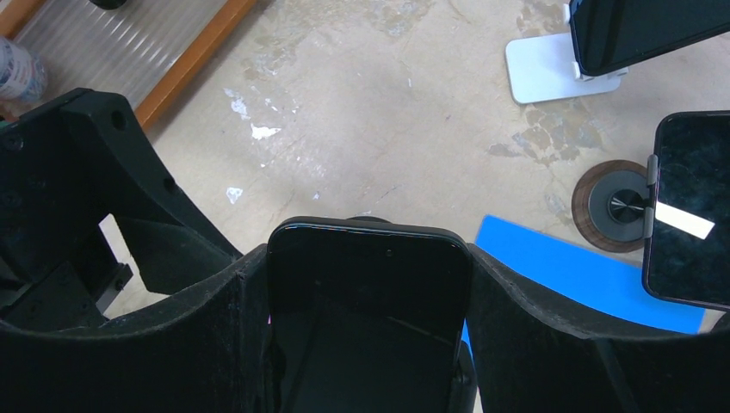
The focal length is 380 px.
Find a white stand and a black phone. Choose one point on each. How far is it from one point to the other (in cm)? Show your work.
White stand: pixel (546, 77), depth ≈ 37.5 cm
Black phone: pixel (688, 243), depth ≈ 28.4 cm
Offset across the image ≈ 17.4 cm
Depth offset = 37.5 - 28.4 = 9.1 cm
Distance = sqrt(offset across the image^2 + depth offset^2) = sqrt(17.4^2 + 9.1^2) = 19.6 cm
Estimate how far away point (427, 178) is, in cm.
38.2
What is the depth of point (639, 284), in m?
0.37
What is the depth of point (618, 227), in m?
0.37
